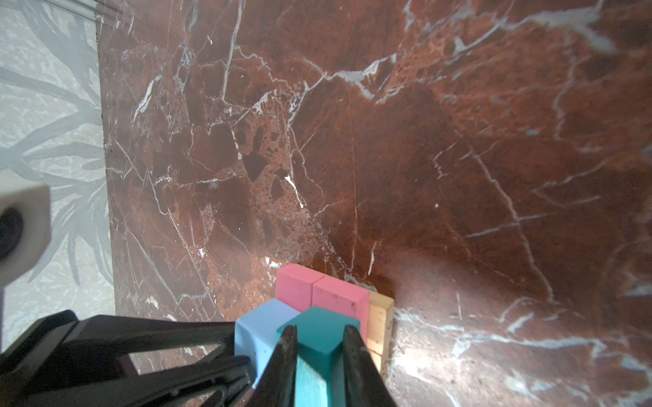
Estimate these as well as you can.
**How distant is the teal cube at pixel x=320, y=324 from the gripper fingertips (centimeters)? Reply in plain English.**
The gap between the jaw tips and the teal cube at pixel x=320, y=324 is about 1.4 centimeters.

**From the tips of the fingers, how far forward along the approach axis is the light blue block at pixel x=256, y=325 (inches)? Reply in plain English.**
The fingertips would draw even with the light blue block at pixel x=256, y=325 after a forward move of 0.8 inches.

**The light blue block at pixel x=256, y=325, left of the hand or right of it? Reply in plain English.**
To bring the tool in line with the light blue block at pixel x=256, y=325, nudge it left.

